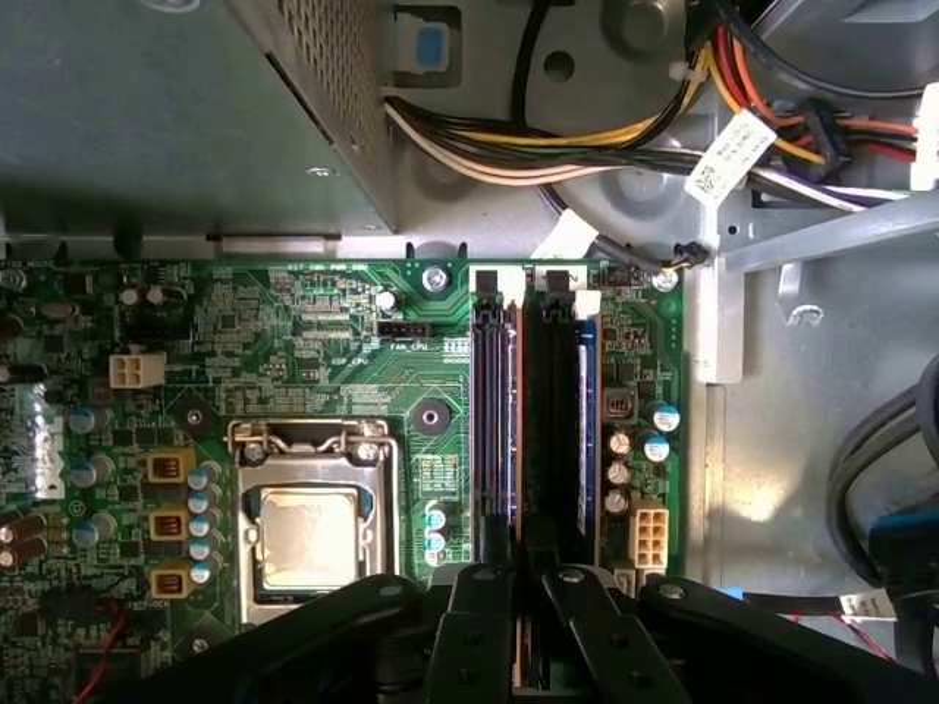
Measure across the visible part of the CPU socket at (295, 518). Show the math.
True span ~ 4.9 cm
Edge pixels: (238, 523), (396, 512)
Span in the image = sqrt((396 - 238)**2 + (523 - 512)**2) = 158 px
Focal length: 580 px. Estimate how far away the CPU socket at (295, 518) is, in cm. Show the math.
Depth = focal length * true span / span in the image = 580 * 4.9 / 158 = 18.0 cm
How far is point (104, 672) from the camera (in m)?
0.187
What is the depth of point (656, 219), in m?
0.192
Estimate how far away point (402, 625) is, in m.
0.102
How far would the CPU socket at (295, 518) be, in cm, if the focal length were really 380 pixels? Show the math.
Depth = focal length * true span / span in the image = 380 * 4.9 / 158 = 11.8 cm
